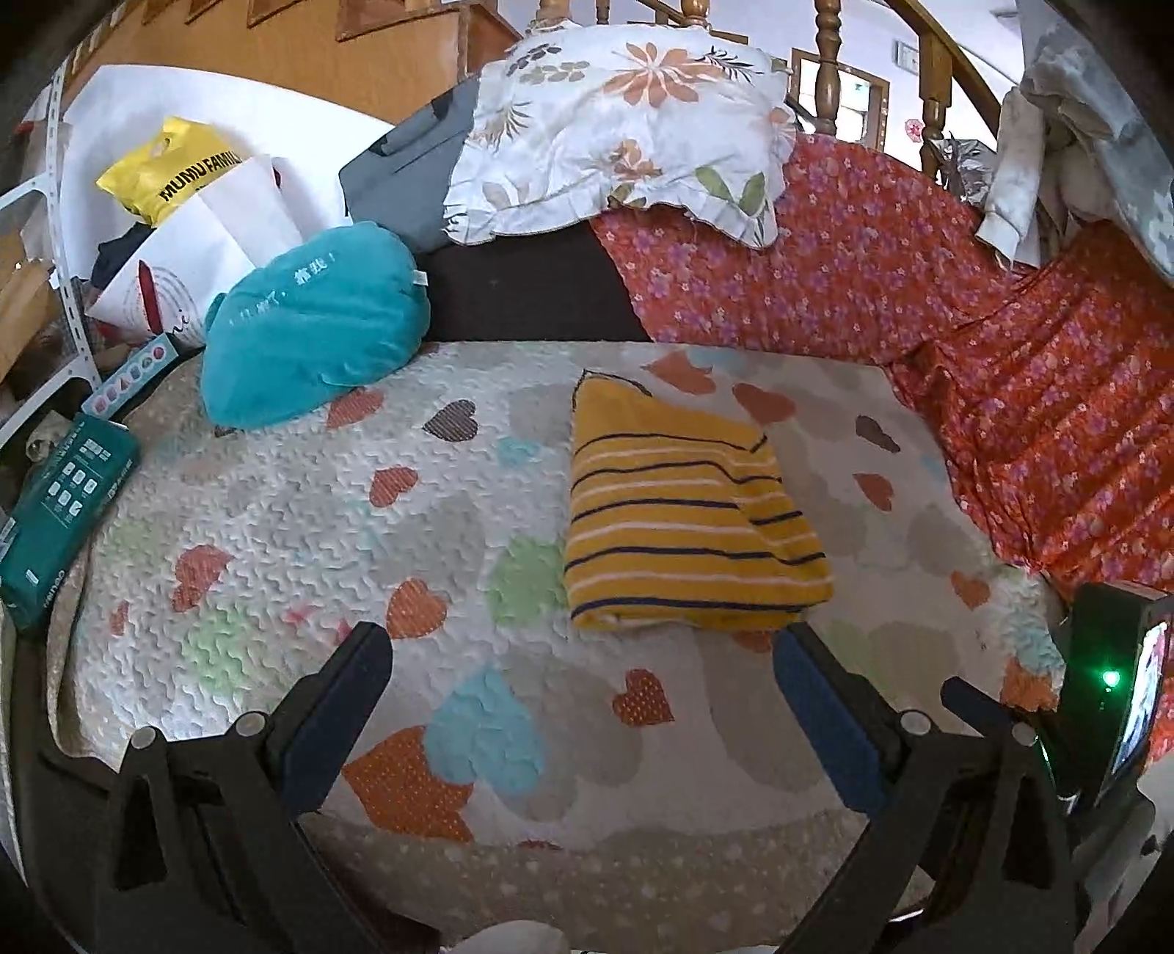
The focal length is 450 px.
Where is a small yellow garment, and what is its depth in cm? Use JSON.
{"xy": [687, 525], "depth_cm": 33.3}
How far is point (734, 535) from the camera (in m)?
0.333
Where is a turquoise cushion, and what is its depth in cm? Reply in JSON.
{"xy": [336, 312], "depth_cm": 50.1}
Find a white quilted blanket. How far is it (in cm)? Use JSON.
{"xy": [633, 793], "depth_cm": 24.3}
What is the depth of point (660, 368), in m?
0.615
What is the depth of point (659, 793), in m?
0.242
